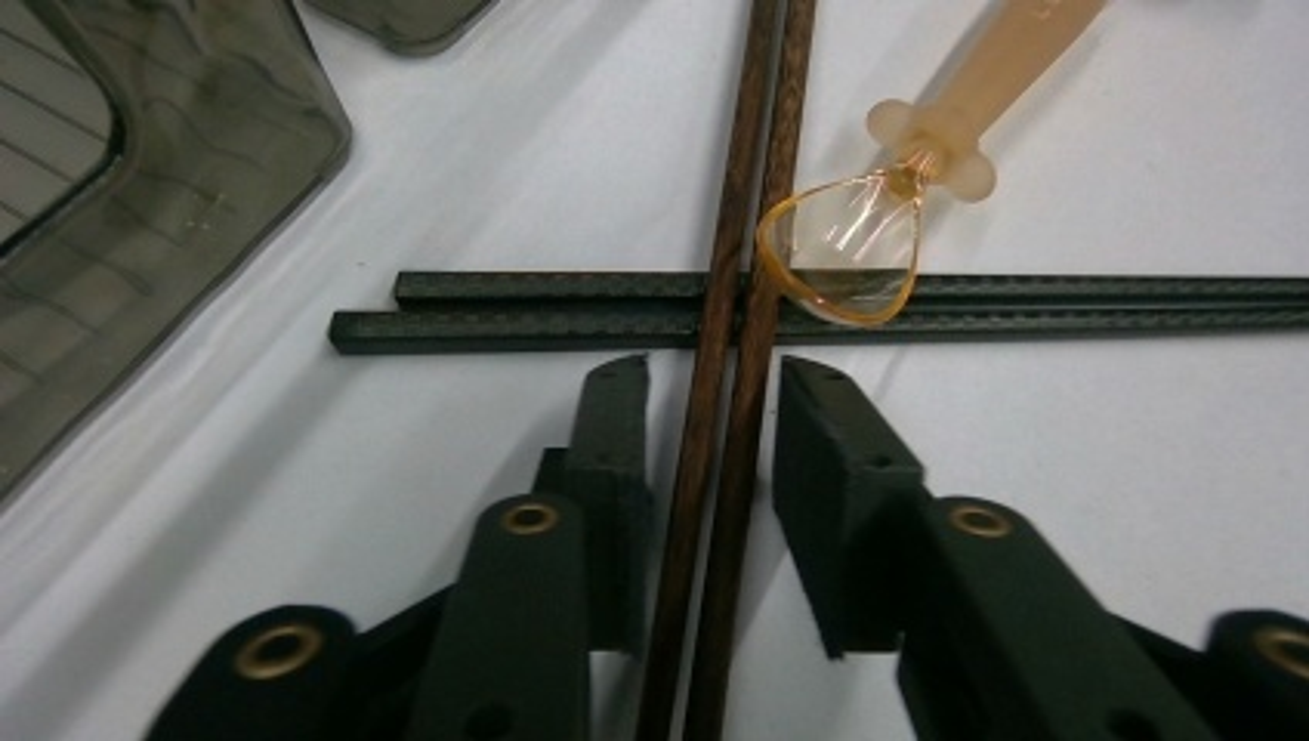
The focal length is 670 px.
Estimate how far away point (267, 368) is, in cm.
11.7
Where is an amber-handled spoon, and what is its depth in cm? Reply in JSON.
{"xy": [838, 233], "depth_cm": 12.4}
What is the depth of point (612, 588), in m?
0.08
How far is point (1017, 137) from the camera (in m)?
0.15
